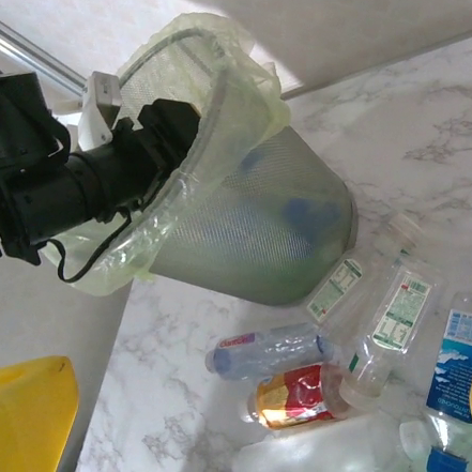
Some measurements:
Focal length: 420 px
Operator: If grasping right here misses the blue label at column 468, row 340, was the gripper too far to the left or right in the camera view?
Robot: Left.
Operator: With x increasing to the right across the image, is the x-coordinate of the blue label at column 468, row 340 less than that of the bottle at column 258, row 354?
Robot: No.
